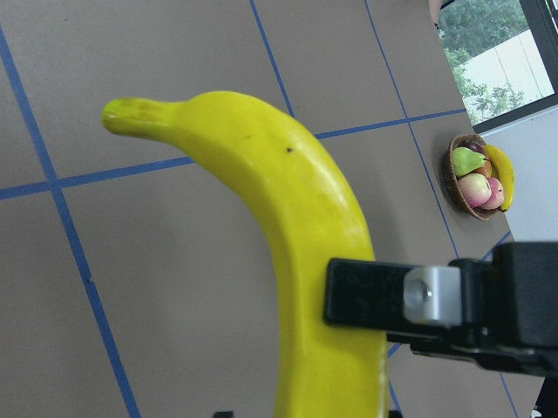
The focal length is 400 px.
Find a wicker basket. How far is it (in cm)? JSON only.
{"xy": [450, 178], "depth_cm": 99.5}
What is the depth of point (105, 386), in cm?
39.4
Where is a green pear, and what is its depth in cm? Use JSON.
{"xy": [466, 160], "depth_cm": 98.2}
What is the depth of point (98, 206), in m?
0.431
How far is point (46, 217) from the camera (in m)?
0.396
